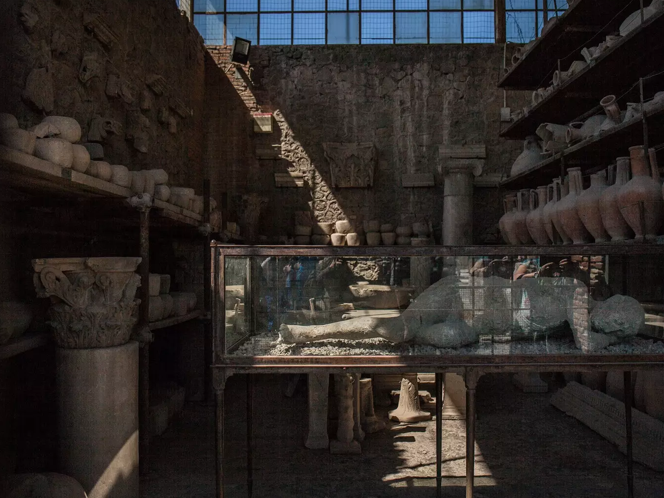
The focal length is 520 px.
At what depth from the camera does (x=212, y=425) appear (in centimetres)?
563

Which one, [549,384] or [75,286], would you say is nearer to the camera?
[75,286]

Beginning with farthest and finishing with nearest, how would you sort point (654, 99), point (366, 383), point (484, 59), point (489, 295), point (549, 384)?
1. point (484, 59)
2. point (549, 384)
3. point (366, 383)
4. point (654, 99)
5. point (489, 295)

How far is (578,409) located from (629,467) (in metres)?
1.95

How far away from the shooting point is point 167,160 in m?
8.56

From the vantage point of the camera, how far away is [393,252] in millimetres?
2862

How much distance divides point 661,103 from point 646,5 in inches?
82.8

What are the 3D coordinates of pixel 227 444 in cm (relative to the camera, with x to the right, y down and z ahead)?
(-101, 188, 504)

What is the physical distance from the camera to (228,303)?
3.01 m

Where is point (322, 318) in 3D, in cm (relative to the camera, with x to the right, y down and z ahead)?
(-5, 41, 302)

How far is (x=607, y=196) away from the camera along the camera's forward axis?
4.57m

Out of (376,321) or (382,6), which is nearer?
(376,321)

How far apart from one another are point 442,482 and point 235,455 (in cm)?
187

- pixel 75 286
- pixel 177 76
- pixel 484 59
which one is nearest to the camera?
pixel 75 286

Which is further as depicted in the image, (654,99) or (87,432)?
(654,99)

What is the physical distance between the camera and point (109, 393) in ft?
11.8

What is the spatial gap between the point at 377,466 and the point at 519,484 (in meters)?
1.17

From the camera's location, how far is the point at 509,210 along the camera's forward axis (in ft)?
25.7

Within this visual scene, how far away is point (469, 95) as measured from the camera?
1083 centimetres

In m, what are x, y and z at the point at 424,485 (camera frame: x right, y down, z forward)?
(0.74, 1.88, 4.12)

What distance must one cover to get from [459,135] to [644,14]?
6267 millimetres

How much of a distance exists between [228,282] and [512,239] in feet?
18.0

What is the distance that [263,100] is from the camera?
1112 cm
